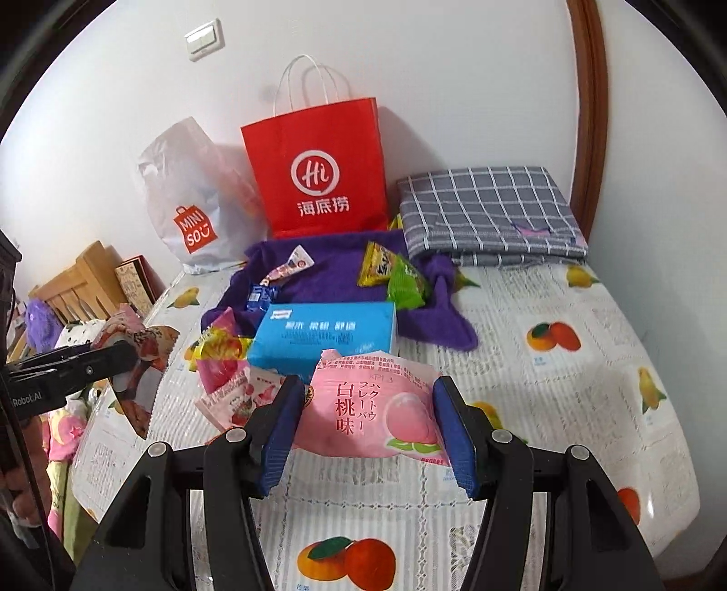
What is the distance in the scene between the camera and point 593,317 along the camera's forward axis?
31.1cm

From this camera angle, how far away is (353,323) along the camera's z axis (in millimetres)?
288

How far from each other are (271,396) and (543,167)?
0.653 m

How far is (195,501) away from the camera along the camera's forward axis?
20.1 centimetres

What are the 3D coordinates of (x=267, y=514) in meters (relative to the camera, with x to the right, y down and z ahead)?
(-0.094, 0.190, 0.197)

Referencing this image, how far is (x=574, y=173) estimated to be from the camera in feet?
1.537

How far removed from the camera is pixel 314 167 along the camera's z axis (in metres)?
0.420

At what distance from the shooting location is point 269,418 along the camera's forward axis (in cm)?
8.5

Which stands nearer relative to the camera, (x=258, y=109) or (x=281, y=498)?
(x=281, y=498)

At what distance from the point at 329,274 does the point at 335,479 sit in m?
0.322

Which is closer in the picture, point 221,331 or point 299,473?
point 299,473

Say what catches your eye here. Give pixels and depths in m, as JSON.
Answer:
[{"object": "folded grey checked cloth", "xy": [491, 214], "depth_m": 0.452}, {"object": "blue box", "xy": [325, 334], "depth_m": 0.281}, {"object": "fruit-print tablecloth", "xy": [568, 409], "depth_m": 0.229}, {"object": "strawberry packet", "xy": [236, 398], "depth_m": 0.272}, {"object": "pink peach-flavour packet", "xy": [373, 409], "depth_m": 0.100}]

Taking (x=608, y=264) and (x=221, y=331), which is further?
(x=608, y=264)

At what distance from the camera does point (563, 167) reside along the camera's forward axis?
465 millimetres

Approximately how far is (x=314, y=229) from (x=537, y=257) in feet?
1.318

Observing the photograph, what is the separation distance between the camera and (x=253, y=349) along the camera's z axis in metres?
0.282

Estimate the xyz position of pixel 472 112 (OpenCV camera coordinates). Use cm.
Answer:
(20.3, -38.6, 42.5)

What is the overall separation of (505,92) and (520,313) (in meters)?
0.440
